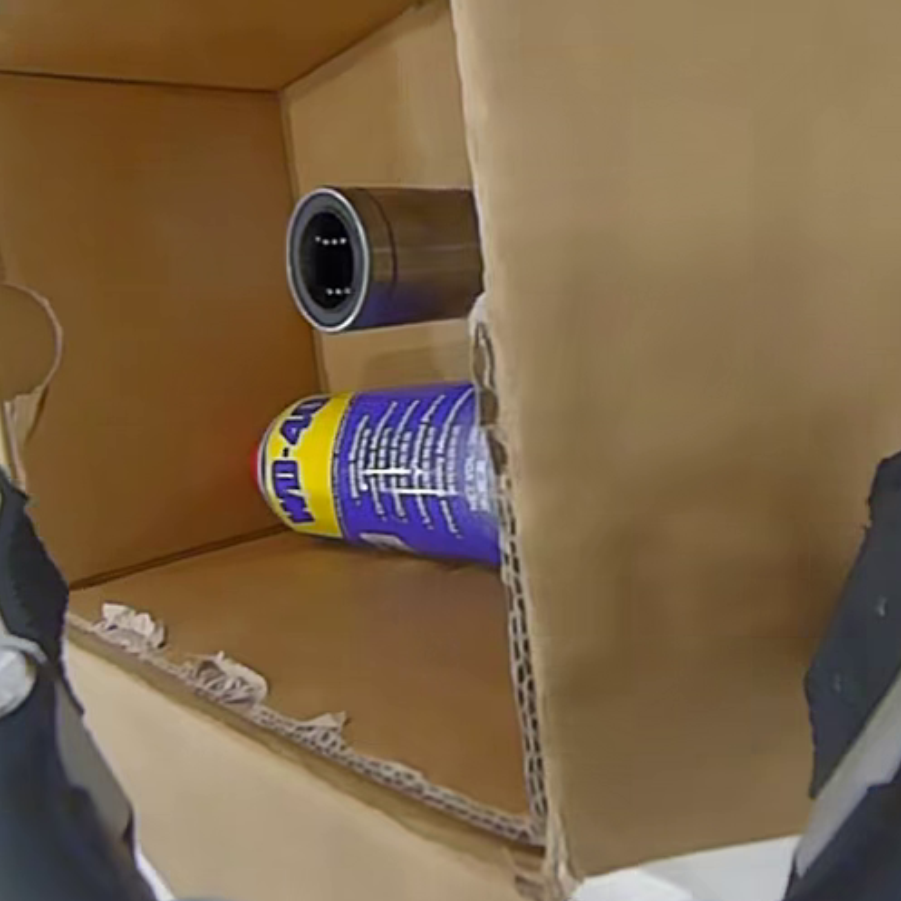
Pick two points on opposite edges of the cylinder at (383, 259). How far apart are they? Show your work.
Actual span ≈ 4.7 cm
Edge pixels: (375, 188), (392, 325)
Apparent span = √((392 − 375)² + (325 − 188)²) = 138 px
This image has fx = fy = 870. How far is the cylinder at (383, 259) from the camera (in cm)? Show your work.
Depth = focal length × actual span / apparent span = 870 × 4.7 / 138 = 29.6 cm
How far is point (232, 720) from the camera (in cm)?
21.9
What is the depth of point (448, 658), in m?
0.226
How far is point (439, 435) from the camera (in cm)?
28.7
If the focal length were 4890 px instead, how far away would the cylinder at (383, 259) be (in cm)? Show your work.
Depth = focal length × actual span / apparent span = 4890 × 4.7 / 138 = 166.5 cm
